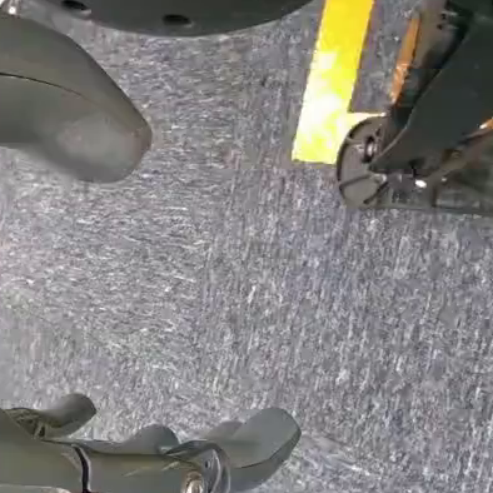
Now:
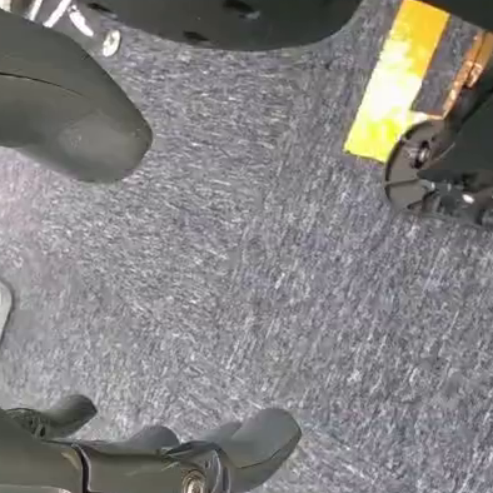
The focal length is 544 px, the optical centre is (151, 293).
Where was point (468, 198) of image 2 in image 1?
[421, 183]
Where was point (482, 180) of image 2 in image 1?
[430, 164]
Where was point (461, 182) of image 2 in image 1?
[410, 169]
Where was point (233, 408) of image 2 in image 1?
hidden
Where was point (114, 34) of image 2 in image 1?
hidden
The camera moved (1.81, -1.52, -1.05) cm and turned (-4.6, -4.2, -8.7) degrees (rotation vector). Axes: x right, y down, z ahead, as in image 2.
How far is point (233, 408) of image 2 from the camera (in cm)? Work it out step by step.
Match in image 1: hidden, so can't triangulate
Depth by eye ≈ 75.8 cm
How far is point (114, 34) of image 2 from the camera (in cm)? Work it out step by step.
Match in image 1: hidden, so can't triangulate
Depth by eye ≈ 98.0 cm
